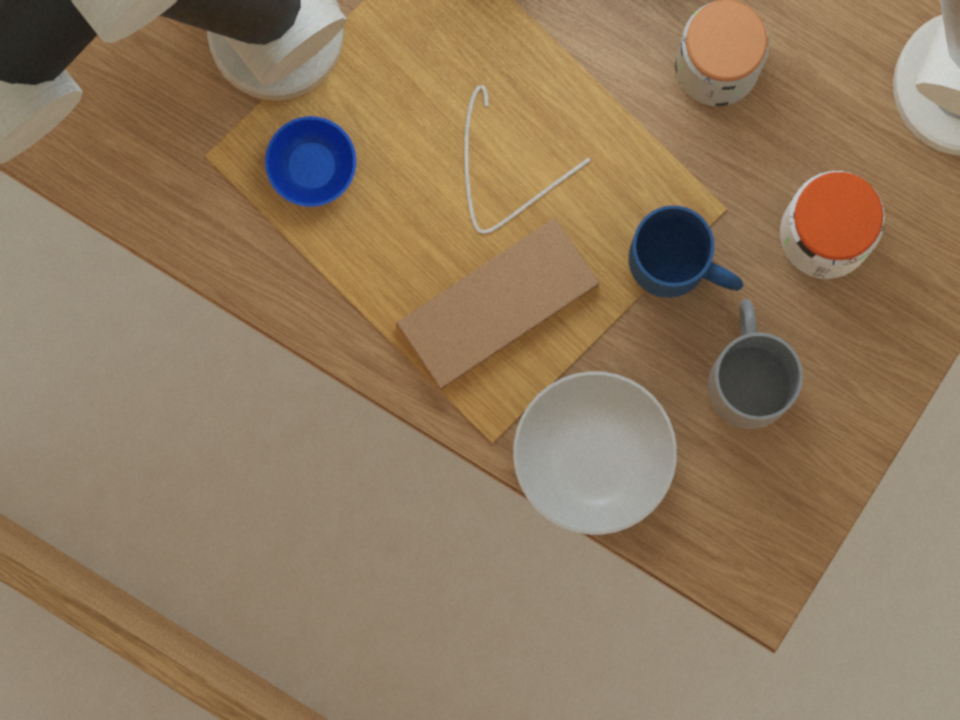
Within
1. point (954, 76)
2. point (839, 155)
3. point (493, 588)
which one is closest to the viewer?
point (954, 76)

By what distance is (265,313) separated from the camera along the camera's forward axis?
3.434m

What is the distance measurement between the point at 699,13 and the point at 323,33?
34.3 cm

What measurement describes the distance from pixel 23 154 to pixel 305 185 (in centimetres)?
26.8

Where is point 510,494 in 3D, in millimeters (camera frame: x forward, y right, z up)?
(4302, 36, -158)

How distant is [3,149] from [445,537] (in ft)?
5.042

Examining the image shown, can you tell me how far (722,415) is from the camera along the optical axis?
3.406 m

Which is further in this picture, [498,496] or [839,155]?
[498,496]

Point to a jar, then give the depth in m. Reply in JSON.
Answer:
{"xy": [721, 52], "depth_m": 3.327}

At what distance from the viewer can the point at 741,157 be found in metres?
3.452

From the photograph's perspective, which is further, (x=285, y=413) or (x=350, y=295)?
(x=285, y=413)

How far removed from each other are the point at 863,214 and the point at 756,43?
18.4 centimetres

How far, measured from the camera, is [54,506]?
14.100 ft

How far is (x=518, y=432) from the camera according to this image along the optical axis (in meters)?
3.386

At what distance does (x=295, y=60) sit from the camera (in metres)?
3.327

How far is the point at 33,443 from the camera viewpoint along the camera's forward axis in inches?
169.49

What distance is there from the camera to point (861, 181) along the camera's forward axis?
3.323m

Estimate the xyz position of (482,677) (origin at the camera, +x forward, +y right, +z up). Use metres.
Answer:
(4.281, 0.003, -0.372)
